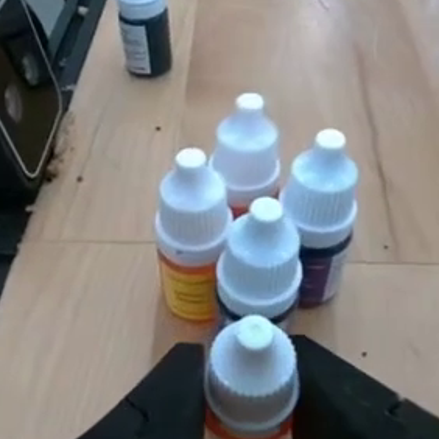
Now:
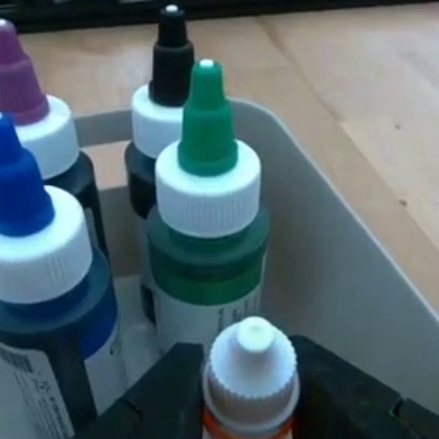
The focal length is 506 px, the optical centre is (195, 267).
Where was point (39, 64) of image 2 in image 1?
out of view
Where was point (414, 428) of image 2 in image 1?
on the gripper
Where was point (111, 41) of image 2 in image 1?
out of view
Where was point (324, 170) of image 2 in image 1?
out of view
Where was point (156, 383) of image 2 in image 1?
on the gripper
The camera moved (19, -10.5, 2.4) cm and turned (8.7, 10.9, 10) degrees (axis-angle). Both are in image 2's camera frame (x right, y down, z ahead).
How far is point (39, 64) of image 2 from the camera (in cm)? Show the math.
Same point in image 1: out of view, so can't triangulate
Depth by eye ≈ 40.5 cm
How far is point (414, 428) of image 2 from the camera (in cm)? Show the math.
Same point in image 1: it moves with the camera, so can't triangulate
Depth by eye ≈ 6.6 cm
